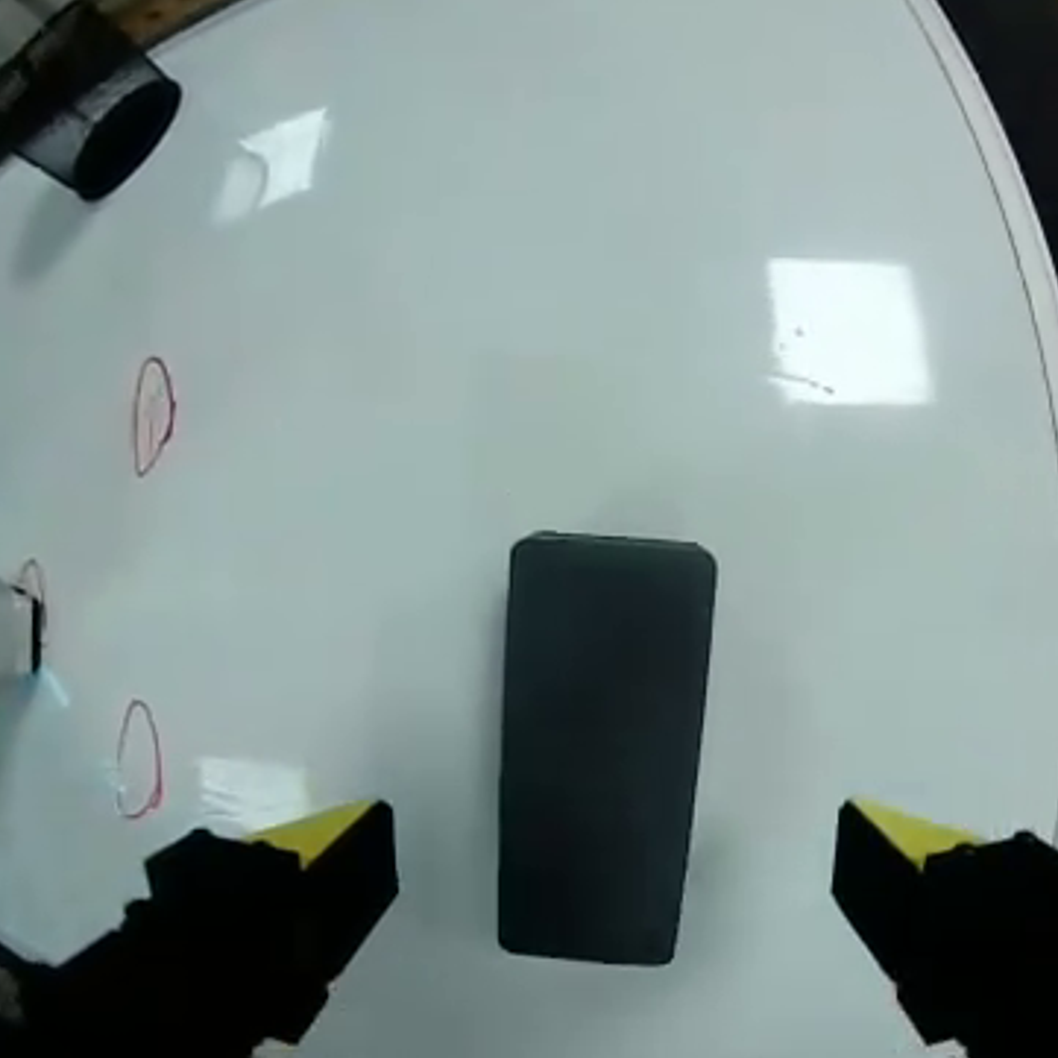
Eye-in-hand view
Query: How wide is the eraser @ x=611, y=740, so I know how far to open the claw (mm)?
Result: around 45 millimetres
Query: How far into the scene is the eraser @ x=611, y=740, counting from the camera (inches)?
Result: around 5.4 inches
